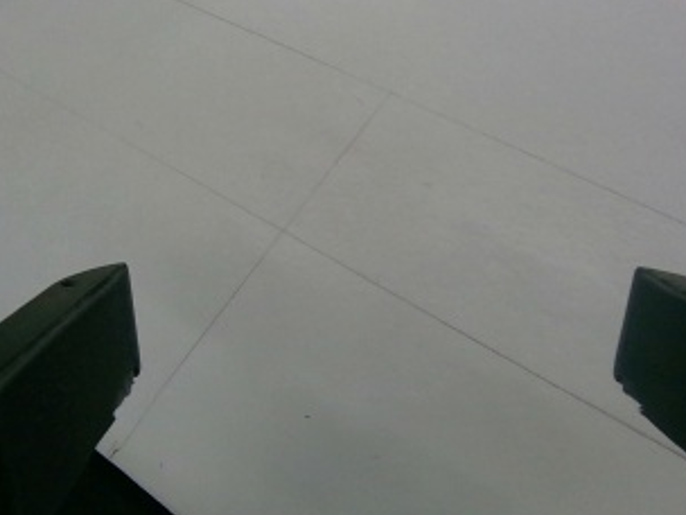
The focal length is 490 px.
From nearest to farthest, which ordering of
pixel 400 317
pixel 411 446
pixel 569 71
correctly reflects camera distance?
1. pixel 411 446
2. pixel 400 317
3. pixel 569 71

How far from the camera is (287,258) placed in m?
0.206

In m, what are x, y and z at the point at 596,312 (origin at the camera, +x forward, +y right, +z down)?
(0.195, 0.100, 0.022)

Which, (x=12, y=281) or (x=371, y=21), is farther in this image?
(x=371, y=21)

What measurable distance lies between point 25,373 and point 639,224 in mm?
227

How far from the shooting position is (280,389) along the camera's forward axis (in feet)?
0.600

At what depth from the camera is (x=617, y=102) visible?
0.789 feet

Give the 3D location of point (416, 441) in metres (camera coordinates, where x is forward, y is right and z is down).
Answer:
(0.175, 0.026, 0.065)

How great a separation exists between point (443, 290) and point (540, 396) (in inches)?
2.07

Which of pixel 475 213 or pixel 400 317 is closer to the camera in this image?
pixel 400 317

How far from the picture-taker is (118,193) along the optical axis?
8.71 inches

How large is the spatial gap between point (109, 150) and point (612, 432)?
24.3 centimetres

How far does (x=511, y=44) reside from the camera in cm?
25.8

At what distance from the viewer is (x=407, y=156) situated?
0.749 feet

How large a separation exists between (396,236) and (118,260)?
11.9 cm

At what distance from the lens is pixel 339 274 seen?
0.203m

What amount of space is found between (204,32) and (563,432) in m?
0.257

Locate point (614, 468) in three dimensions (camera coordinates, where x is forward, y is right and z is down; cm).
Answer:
(17.1, 9.4, 7.3)

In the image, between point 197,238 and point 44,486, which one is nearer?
point 44,486

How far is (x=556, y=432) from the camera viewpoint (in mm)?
176

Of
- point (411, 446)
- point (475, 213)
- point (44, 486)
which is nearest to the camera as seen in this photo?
point (44, 486)

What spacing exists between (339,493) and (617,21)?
272 millimetres

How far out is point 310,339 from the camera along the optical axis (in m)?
0.191
